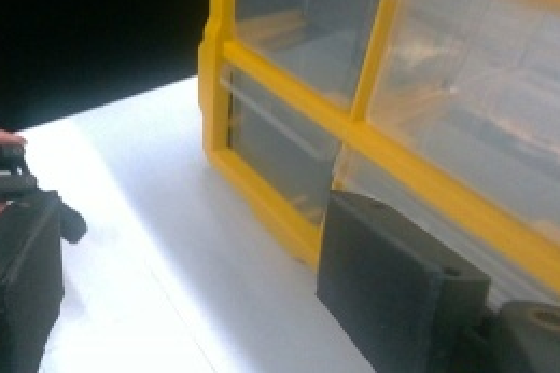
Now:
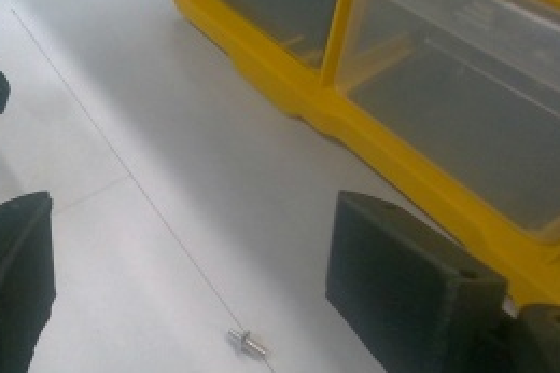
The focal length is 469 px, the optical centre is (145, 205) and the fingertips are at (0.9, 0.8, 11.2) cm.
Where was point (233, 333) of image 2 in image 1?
out of view
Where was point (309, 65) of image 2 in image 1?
[311, 221]
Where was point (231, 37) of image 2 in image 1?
[251, 192]
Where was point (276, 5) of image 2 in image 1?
[286, 173]
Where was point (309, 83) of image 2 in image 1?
[310, 236]
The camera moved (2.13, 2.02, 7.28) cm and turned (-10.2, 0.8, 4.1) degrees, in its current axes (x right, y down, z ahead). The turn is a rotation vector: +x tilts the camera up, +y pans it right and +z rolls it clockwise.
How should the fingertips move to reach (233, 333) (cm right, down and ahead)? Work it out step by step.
Match in image 1: out of view, so can't triangulate
Depth ≈ 19.4 cm
Right of the camera = (x - centre x) · depth / focal length = (233 - 145) · 19.4 / 469 = 3.6 cm
Down from the camera = (y - centre y) · depth / focal length = (333 - 205) · 19.4 / 469 = 5.3 cm
From the fingertips = (right, down, depth) - fingertips = (3.6, 5.3, 19.4) - (0.9, 0.8, 11.2) = (2.7, 4.5, 8.2) cm
Would the fingertips close on that exact spot? no
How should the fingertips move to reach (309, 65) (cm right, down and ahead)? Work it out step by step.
Match in image 1: (311, 221)
Lens distortion: small
Corrected for the turn = (311, 221) rotated by (10.2, -0.8, -4.1) degrees = (303, 125)
Shift in y = 125 - 65 = 60 px
Pixels from centre = 125 - 205 = -80 px
Depth = (focal length · move down - pixels from centre · move ahead) / shift = (469 · 2.02 - (-80) · 7.28) / 60 = (947.38 - (-582.4)) / 60 = 1529.78 / 60 = 25.5 cm
Right of the camera = (x - centre x) · depth / focal length = (309 - 145) · 25.5 / 469 = 8.9 cm
Down from the camera = (y - centre y) · depth / focal length = (65 - 205) · 25.5 / 469 = -7.6 cm
From the fingertips = (right, down, depth) - fingertips = (8.9, -7.6, 25.5) - (0.9, 0.8, 11.2) = (8.0, -8.4, 14.3) cm
Would the fingertips close on that exact spot? no
